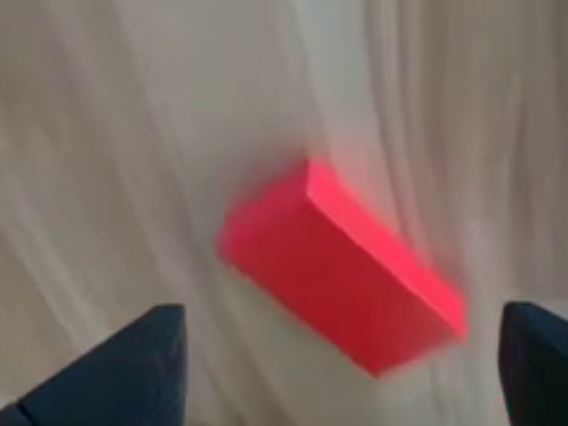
Question: Is the breadth of the red block smaller than 2.3 in? Reply YES or NO.
Answer: YES.

Question: What's the depth of the red block in this frame?
Answer: 7.4 in or so.

